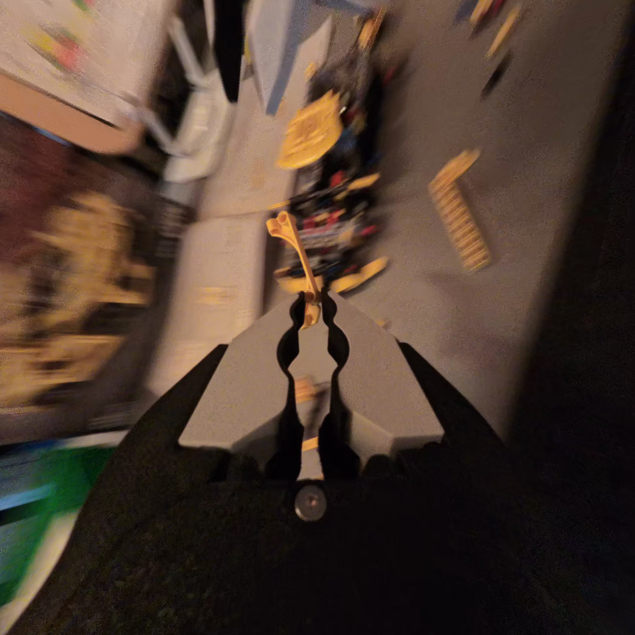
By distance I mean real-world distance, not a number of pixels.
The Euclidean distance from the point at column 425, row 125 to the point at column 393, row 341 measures 25 cm.
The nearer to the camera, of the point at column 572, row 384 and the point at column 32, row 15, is the point at column 572, row 384.
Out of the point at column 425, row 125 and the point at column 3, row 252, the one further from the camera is the point at column 3, row 252.
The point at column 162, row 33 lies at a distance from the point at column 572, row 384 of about 59 cm.
